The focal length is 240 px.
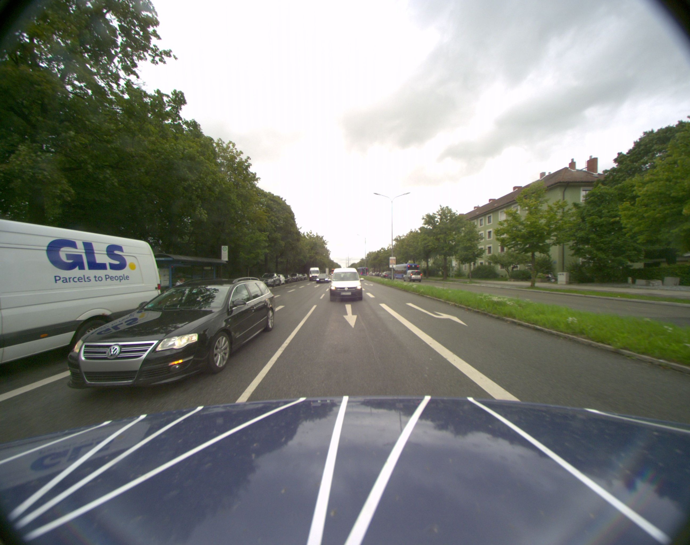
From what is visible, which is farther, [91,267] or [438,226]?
[438,226]

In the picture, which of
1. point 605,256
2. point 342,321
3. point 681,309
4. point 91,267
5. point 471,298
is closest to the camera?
point 91,267

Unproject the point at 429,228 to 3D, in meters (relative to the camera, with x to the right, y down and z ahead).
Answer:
(13.63, -7.62, 39.61)

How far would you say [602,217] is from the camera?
67.8 feet

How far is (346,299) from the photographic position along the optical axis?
13.2 m

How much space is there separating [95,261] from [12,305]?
1603 mm

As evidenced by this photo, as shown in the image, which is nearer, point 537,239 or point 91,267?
point 91,267

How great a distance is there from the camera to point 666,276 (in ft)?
61.6

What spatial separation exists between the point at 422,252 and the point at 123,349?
1870 inches

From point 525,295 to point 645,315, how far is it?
8.27 metres

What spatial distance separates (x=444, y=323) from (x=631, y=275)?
25792 millimetres

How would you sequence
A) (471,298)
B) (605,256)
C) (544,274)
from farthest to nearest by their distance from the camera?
(544,274), (605,256), (471,298)

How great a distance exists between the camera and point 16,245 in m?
4.04

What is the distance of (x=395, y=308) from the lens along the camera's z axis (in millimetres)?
10872

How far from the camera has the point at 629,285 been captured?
1891cm

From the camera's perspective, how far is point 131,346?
10.4 feet

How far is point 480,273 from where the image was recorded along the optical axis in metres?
41.8

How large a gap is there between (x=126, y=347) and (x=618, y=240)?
30.6 metres

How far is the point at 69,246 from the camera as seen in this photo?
4818 mm

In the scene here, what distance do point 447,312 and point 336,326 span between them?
15.8 ft

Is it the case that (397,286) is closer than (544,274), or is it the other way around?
(397,286)

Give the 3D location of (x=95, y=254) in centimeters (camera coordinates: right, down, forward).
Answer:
(-550, -44, 531)

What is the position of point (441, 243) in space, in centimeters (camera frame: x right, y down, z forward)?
(1535, -511, 3899)
